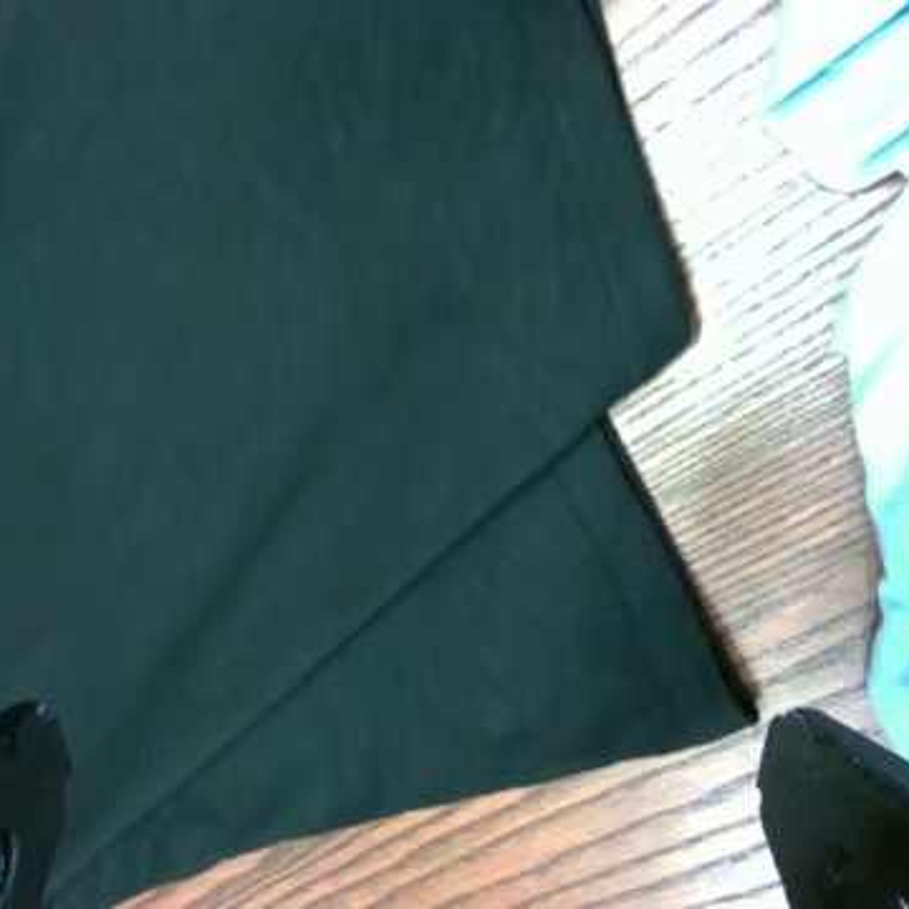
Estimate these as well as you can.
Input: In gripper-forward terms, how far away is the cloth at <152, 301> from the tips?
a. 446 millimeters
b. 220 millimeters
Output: b
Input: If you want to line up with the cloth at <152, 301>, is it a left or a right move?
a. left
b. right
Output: a
